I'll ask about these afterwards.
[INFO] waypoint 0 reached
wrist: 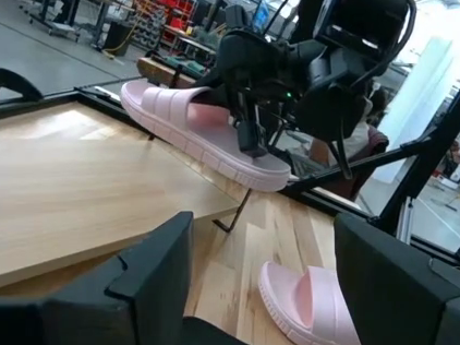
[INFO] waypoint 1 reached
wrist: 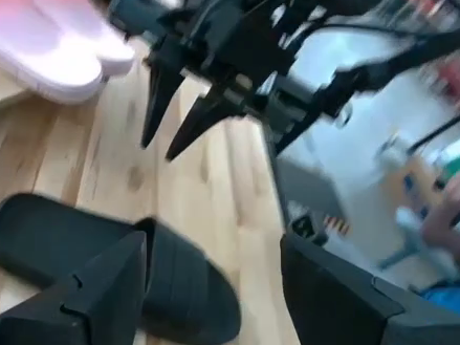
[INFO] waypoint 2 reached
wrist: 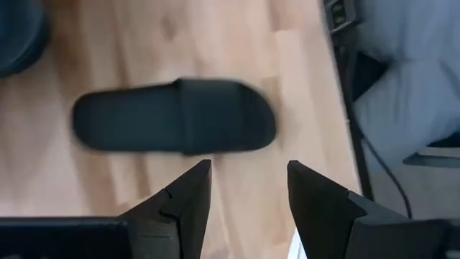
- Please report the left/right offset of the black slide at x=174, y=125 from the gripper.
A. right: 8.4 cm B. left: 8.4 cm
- B. left: 8.4 cm
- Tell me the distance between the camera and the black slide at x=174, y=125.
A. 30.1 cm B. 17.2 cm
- A. 30.1 cm
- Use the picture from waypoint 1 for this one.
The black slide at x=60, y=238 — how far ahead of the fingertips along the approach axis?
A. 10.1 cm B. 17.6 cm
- B. 17.6 cm
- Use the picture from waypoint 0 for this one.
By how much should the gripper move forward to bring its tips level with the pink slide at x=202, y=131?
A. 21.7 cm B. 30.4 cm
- B. 30.4 cm
